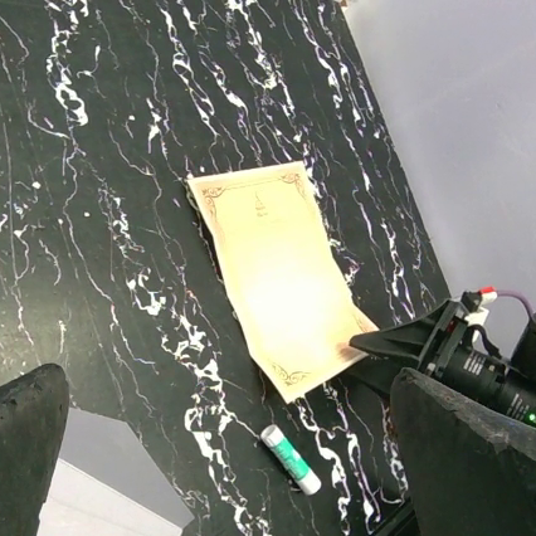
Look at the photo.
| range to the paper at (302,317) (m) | 0.628 |
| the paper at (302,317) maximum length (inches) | 9.9 |
